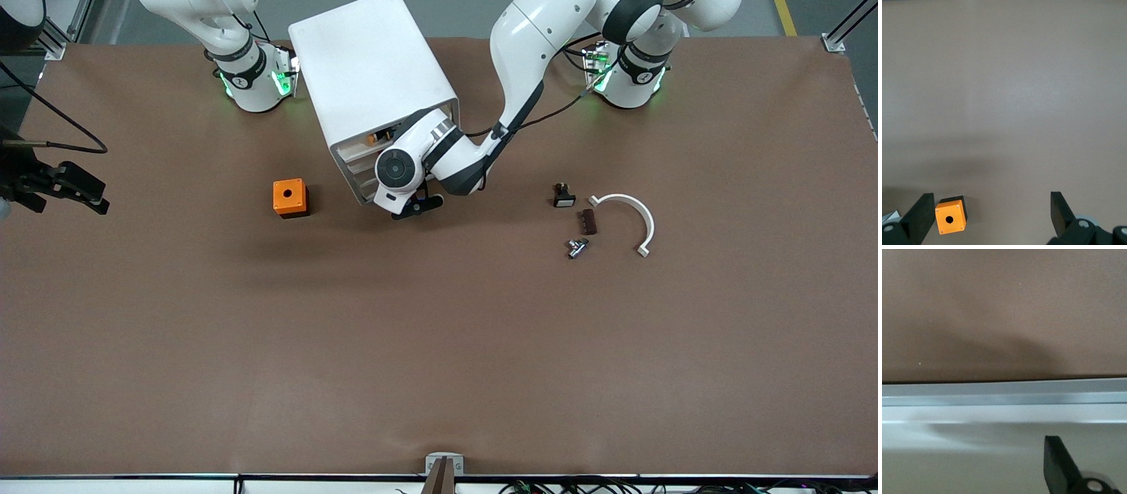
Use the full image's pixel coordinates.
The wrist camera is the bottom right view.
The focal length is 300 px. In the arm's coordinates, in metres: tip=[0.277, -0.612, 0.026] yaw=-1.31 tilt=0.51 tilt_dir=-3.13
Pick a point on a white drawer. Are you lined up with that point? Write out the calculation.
White drawer: at (981, 392)
Spot straight below the gripper: (960, 436)
Gap right in the picture ≈ 0.010 m
Gap up in the picture ≈ 0.023 m
Picture right, in the arm's axes = (cos(yaw), sin(yaw)) = (cos(-1.31), sin(-1.31)) = (0.258, -0.966)
Picture up, in the arm's axes = (-sin(yaw), cos(yaw)) = (0.966, 0.258)
Move = gap right × picture right + gap up × picture up = 0.010 × (0.258, -0.966) + 0.023 × (0.966, 0.258) = (0.025, -0.004) m
Target = tip + move = (0.277, -0.612) + (0.025, -0.004) = (0.302, -0.616) m
Length of the move = √(0.025² + (-0.004)²) = 0.025 m
Lined up (within 0.02 m)? 0.025 ≥ 0.02, so no
